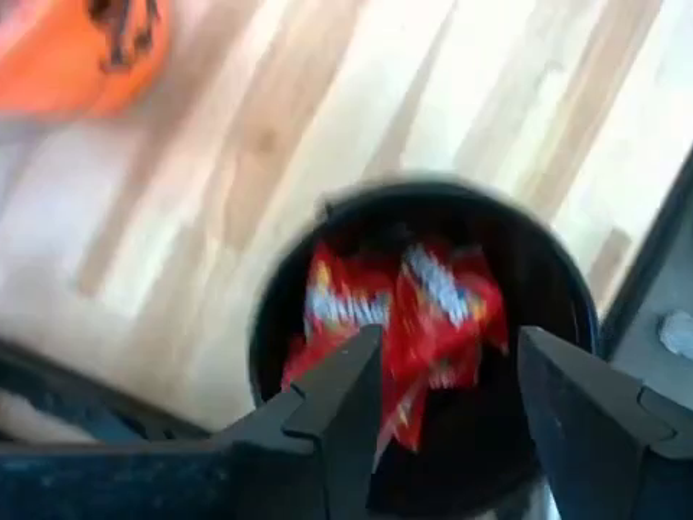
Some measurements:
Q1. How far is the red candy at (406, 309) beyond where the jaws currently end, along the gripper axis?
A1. 12.1 centimeters.

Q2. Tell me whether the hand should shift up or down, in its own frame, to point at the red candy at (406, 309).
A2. Down.

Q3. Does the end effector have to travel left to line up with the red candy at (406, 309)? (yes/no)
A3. Yes.

